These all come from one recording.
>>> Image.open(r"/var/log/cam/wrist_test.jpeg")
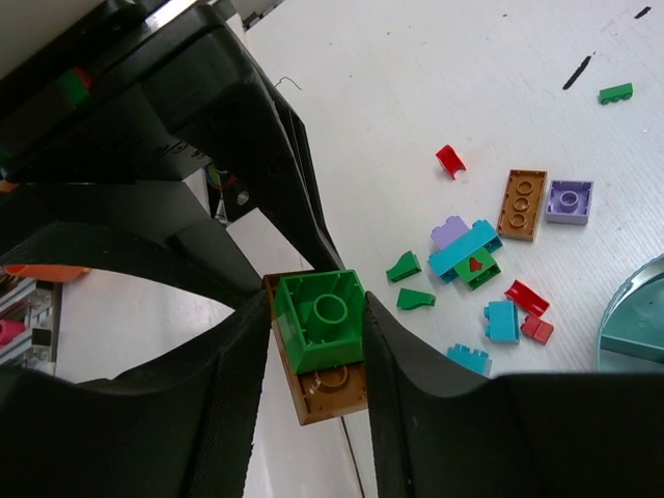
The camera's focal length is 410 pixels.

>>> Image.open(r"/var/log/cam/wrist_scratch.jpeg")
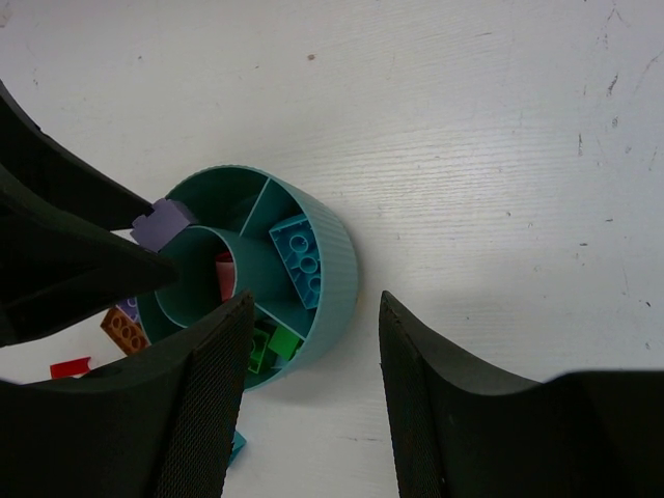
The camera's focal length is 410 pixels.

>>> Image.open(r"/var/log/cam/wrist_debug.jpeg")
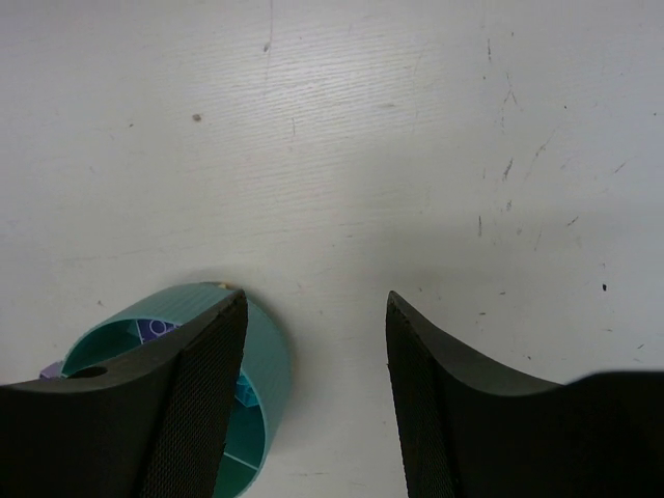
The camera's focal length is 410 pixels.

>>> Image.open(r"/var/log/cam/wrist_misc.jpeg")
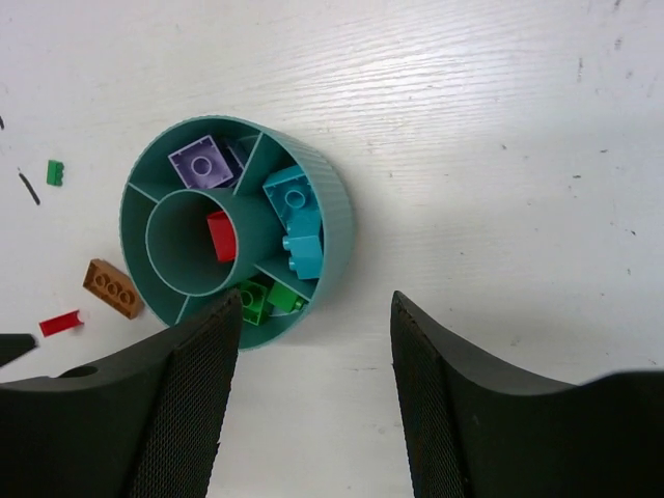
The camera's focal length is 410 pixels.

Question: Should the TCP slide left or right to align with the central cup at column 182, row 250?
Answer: left

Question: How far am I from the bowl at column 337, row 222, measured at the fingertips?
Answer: 113 millimeters

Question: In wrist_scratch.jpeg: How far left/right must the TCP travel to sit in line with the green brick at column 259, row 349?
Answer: left: 49 millimeters

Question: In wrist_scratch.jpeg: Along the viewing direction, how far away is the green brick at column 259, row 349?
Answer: 307 millimeters

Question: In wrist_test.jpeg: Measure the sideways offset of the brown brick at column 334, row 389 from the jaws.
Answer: right: 7 millimeters

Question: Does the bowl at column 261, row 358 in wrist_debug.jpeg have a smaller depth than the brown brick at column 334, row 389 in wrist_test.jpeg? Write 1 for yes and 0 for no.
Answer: 0

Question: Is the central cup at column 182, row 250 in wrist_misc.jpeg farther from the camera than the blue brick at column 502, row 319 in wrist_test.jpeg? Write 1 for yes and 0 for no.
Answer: 0

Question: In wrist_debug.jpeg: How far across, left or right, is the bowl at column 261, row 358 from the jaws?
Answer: left: 41 millimeters

